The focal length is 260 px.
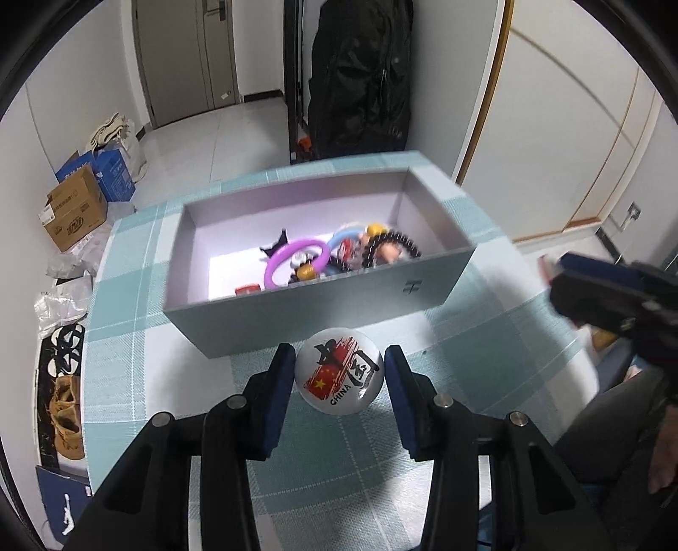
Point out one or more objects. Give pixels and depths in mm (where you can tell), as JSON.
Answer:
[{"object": "black bead bracelet", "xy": [392, 244]}, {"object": "round white badge", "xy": [339, 376], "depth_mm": 115}, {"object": "open grey box", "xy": [297, 316], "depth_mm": 146}, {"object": "blue ring", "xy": [339, 237]}, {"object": "purple ring", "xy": [297, 261]}]

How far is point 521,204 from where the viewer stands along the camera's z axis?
1.774 feet

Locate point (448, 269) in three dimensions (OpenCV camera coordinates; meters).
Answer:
(0.068, -0.012, 0.152)

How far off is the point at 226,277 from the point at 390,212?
6.09 inches

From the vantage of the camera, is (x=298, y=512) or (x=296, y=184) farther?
(x=296, y=184)

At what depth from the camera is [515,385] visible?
15.3 cm

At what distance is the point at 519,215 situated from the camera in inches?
23.04

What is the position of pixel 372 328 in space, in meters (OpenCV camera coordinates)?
(0.024, 0.027, 0.180)

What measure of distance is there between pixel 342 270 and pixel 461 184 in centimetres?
38.0

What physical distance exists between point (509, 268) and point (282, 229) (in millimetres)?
218

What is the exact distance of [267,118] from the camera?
4.939 ft

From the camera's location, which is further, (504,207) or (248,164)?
(248,164)

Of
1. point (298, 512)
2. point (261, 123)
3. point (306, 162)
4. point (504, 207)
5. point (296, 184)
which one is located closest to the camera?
point (298, 512)

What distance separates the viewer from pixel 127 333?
16.4 centimetres

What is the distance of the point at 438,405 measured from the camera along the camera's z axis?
7.4 centimetres

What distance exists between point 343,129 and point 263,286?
395mm

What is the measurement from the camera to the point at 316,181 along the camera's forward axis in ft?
0.61

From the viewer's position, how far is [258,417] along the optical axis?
7.1cm
